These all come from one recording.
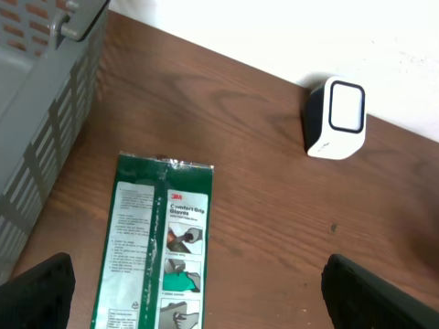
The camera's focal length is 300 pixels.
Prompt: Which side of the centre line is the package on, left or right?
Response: left

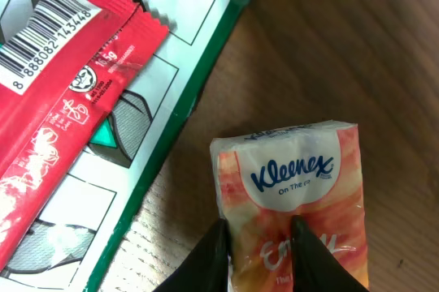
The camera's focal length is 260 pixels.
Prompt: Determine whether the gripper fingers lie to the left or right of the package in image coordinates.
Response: left

